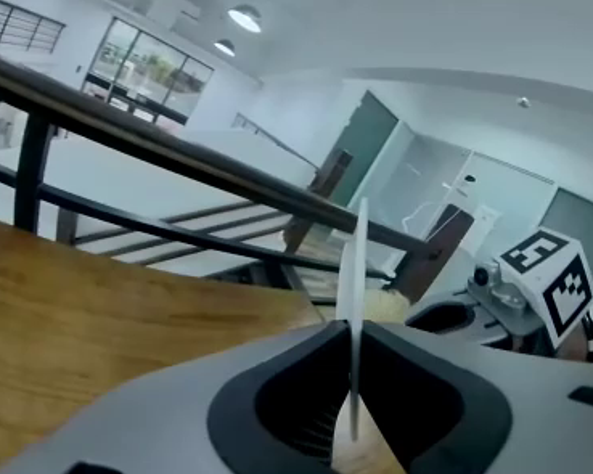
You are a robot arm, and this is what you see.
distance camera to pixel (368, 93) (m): 3.10
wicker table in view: no
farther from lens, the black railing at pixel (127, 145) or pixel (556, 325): black railing at pixel (127, 145)
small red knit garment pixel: no small red knit garment visible
